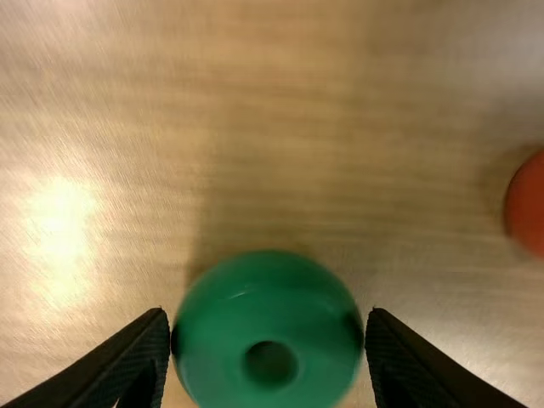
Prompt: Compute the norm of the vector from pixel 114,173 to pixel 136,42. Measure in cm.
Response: 3.8 cm

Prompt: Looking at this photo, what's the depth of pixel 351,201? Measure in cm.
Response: 10.8 cm

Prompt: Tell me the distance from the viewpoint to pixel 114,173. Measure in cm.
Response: 9.7 cm

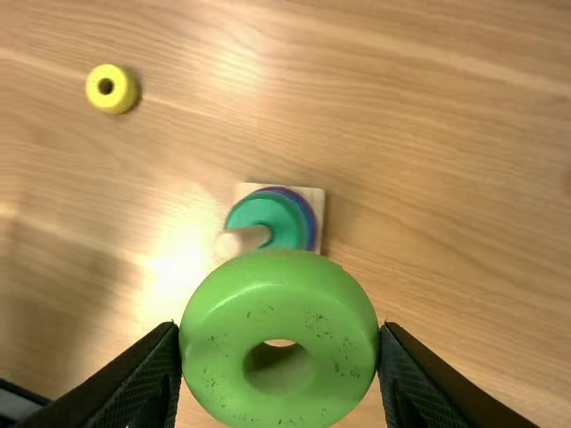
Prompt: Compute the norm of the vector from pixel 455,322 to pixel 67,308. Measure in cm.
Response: 39.7 cm

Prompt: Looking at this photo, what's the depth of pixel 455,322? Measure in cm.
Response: 32.4 cm

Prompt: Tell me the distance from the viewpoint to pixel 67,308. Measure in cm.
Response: 36.9 cm

